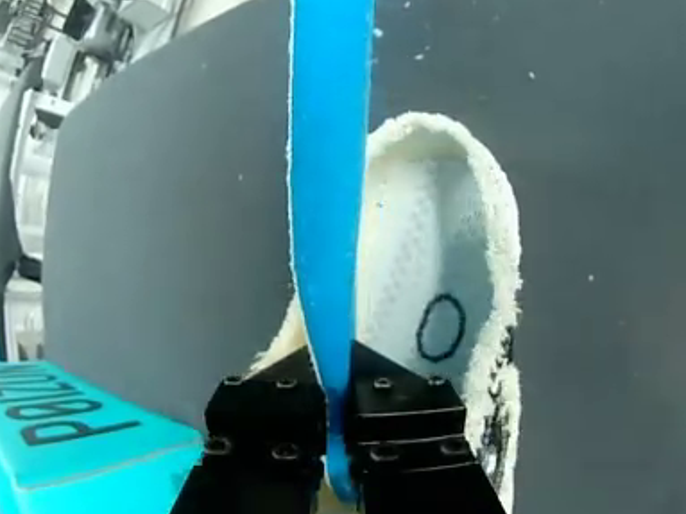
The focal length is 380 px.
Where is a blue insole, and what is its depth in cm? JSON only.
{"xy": [334, 38], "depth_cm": 5.6}
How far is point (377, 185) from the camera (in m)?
0.154
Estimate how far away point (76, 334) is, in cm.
36.4
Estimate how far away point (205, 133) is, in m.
0.280
